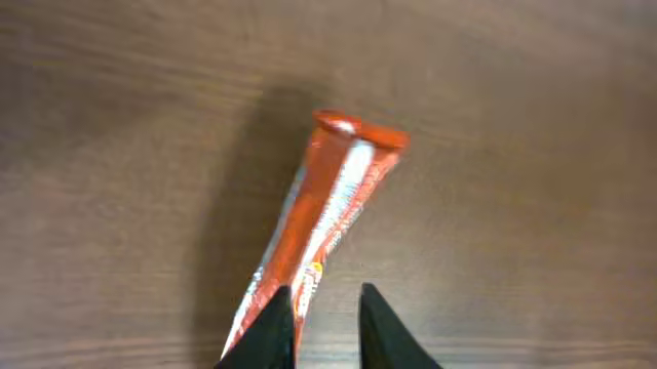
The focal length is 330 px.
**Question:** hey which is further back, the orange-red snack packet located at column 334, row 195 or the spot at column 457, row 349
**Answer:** the spot at column 457, row 349

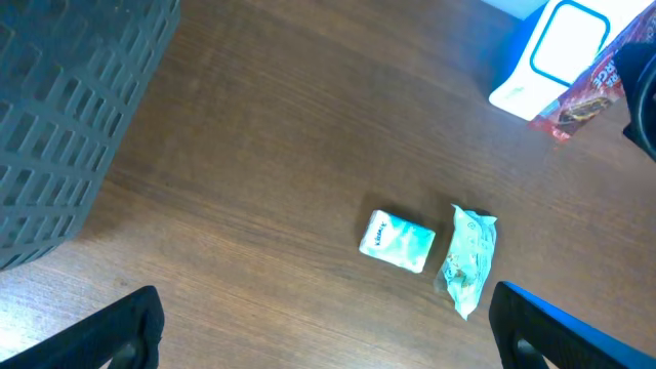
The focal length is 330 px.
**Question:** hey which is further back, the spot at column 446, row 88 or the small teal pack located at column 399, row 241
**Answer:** the spot at column 446, row 88

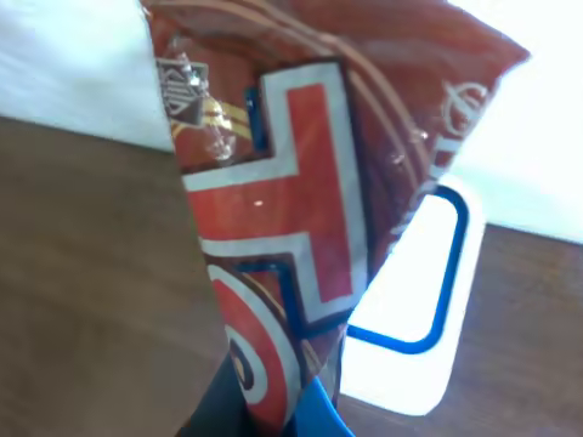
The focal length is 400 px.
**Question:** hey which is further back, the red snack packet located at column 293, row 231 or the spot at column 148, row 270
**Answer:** the spot at column 148, row 270

